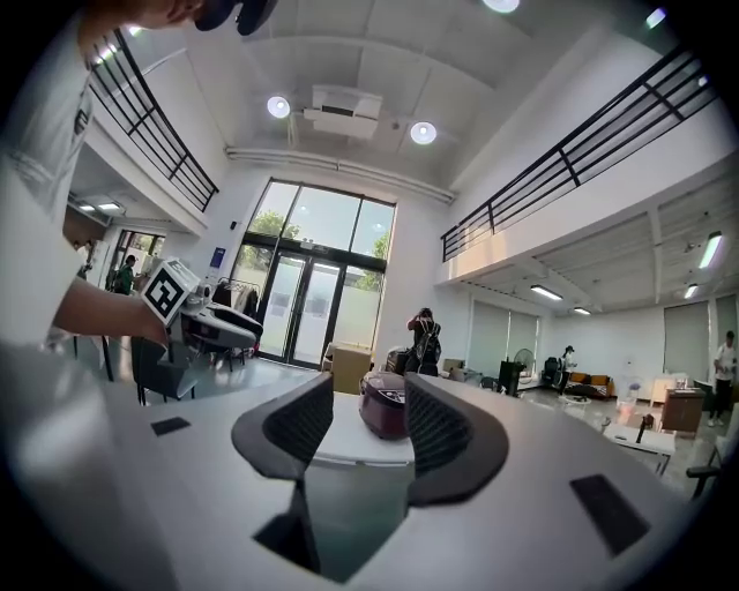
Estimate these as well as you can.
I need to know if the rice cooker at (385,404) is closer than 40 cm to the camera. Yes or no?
No.
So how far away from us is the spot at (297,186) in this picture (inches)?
162.5 in.
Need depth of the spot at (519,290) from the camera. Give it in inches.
145.7 in.
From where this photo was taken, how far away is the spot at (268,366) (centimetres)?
299.3 cm.
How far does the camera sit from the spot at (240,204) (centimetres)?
342.7 cm.
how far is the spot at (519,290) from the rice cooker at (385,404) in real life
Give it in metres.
4.891 m.
